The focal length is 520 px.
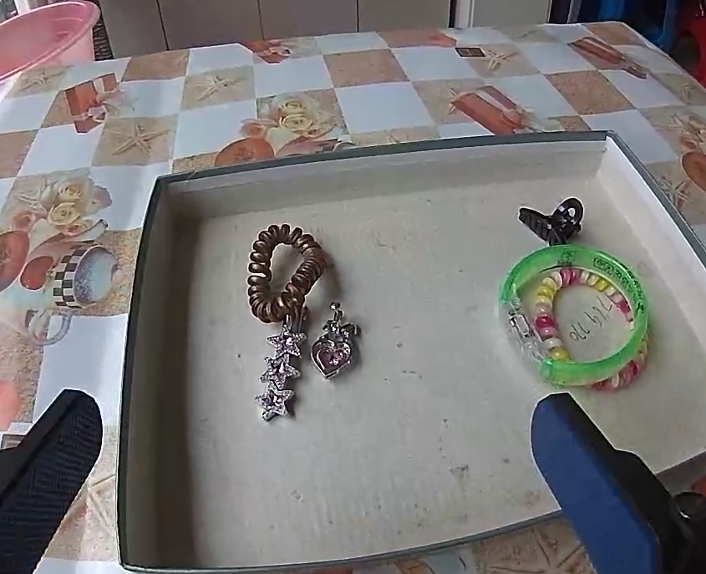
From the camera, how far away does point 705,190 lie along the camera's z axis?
318 mm

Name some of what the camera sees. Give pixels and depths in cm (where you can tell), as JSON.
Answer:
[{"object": "brown coil tie", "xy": [284, 272]}, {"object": "shallow grey tray", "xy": [142, 343], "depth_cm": 21.3}, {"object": "heart pendant", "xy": [338, 347], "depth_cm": 23.5}, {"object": "star clip", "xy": [280, 377], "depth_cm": 22.4}]

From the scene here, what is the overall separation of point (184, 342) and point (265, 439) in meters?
0.066

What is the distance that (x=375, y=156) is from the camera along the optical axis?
28.9cm

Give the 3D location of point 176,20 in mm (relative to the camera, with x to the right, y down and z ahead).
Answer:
(-505, -770, 1288)

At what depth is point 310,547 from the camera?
18.3 cm

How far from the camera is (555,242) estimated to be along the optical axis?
27.0cm

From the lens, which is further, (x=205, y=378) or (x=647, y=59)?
(x=647, y=59)

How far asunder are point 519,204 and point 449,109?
4.56 inches

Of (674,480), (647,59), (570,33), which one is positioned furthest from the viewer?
(570,33)

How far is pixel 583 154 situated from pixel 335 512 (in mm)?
264

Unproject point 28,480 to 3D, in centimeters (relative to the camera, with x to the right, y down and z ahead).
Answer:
(-5.6, 3.5, 7.3)

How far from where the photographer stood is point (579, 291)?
0.258m

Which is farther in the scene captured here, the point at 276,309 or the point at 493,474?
the point at 276,309

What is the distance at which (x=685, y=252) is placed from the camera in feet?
0.814

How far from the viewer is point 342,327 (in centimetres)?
24.3

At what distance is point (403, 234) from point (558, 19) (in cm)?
142.9

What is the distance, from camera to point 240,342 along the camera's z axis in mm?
243
